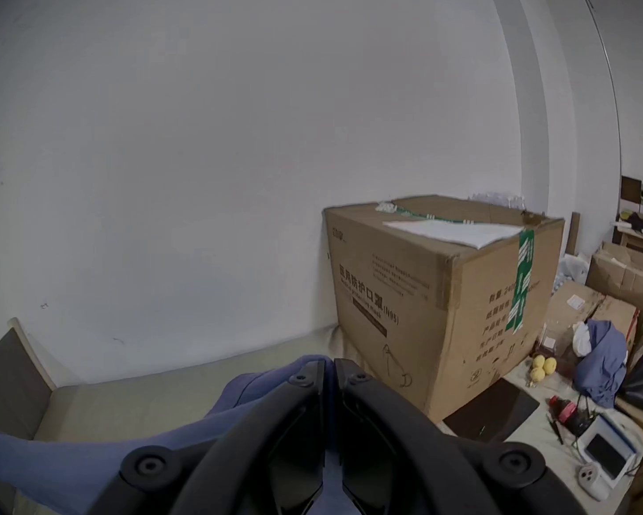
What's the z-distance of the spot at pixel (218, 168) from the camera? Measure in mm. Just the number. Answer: 741
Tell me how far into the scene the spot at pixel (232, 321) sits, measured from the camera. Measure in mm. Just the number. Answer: 909
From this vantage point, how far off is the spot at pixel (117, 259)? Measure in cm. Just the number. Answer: 70.0
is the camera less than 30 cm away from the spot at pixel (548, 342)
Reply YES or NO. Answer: NO
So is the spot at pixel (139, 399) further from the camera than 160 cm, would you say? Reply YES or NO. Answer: NO
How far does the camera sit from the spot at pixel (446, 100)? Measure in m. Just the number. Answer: 0.914
